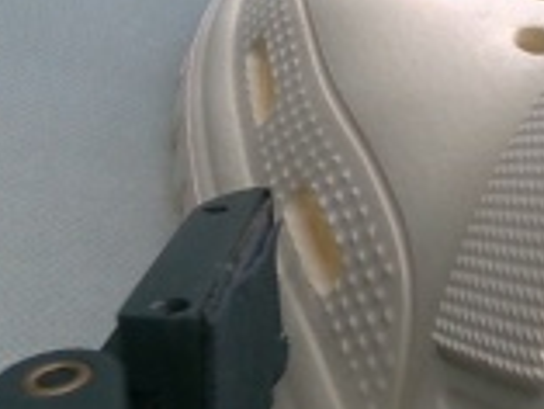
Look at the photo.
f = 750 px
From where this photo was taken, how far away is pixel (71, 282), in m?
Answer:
about 0.140 m
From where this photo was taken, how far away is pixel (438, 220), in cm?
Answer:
about 8.7 cm
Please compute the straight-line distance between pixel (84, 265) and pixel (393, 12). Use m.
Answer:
about 0.071 m
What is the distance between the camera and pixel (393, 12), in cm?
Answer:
about 11.8 cm
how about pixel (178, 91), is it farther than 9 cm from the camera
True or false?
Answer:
true
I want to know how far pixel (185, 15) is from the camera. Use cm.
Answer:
about 18.6 cm
